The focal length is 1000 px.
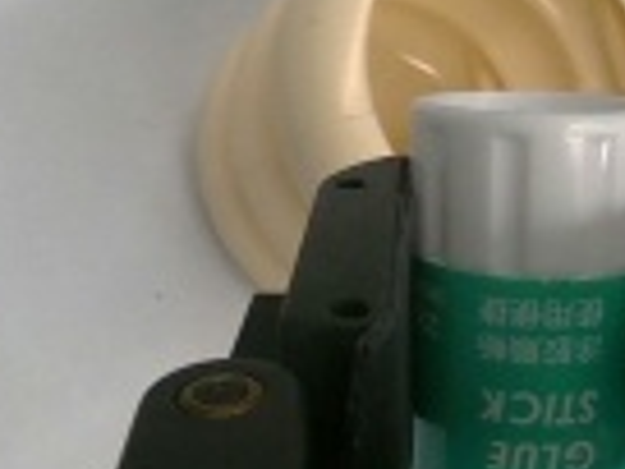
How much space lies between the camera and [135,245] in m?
0.285

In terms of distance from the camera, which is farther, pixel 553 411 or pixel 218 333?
pixel 218 333

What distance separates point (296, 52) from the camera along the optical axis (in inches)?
8.40

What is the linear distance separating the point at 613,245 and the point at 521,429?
0.060ft

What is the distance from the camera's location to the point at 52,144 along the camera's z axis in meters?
0.281

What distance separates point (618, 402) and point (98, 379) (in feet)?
0.688

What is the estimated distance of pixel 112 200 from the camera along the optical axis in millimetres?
285

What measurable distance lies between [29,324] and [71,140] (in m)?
0.051

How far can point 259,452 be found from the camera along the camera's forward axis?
0.068 meters

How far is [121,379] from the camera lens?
279 millimetres

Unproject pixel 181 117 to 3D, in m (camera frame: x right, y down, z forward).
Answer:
(-0.036, -0.034, 0.295)

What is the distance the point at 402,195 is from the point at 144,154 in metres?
0.205

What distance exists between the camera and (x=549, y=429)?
84 mm

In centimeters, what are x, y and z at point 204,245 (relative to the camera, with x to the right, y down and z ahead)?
(-3.0, 0.3, 29.2)

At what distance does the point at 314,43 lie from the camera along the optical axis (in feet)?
0.688

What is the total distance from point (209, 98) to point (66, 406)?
0.092m

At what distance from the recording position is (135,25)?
294 millimetres

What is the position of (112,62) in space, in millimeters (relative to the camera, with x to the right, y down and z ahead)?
(-55, -48, 291)
